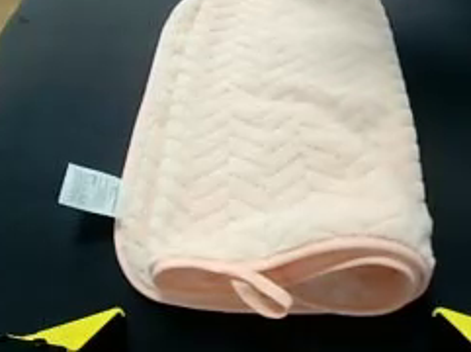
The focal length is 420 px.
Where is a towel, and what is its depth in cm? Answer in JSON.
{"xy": [270, 202], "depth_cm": 24.0}
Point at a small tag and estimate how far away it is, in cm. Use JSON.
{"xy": [88, 192], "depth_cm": 26.7}
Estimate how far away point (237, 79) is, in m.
0.303
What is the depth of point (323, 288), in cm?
22.7
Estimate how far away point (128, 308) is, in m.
0.242
